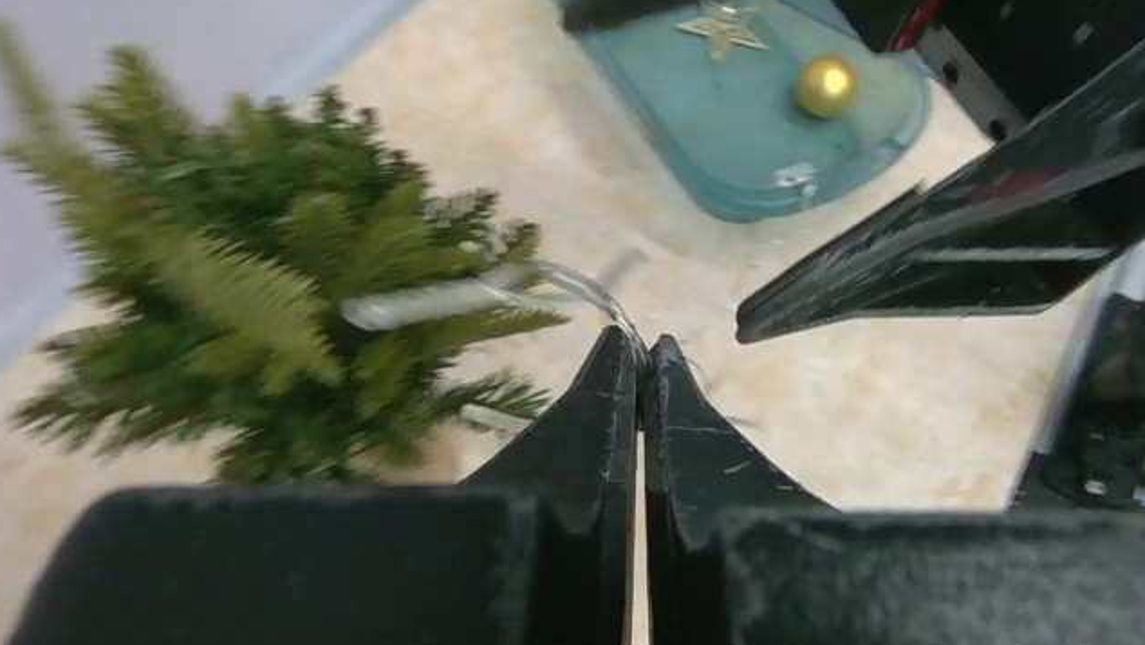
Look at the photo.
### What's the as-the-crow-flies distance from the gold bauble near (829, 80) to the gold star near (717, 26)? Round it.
I'd say 15 centimeters.

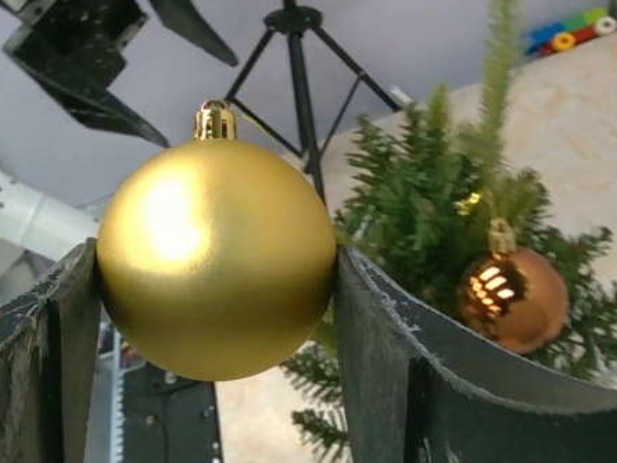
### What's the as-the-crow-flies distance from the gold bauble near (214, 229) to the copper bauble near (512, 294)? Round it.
I'd say 18 centimeters.

